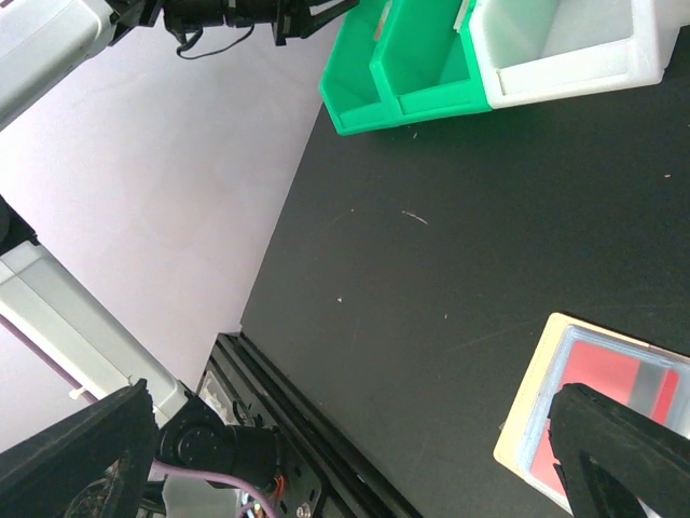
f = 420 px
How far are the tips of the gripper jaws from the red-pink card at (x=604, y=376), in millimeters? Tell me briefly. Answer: 204 millimeters from the fingertips.
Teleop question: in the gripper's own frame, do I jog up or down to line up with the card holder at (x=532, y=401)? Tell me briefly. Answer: You'd move down.
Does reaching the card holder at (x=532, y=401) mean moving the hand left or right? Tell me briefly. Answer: Right, no doubt.
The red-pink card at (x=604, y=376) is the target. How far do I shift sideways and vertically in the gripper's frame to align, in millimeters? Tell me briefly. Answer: Go 144 millimeters to the right and 90 millimeters down.
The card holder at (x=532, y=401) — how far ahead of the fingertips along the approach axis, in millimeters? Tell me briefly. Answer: Looks like 131 millimeters.
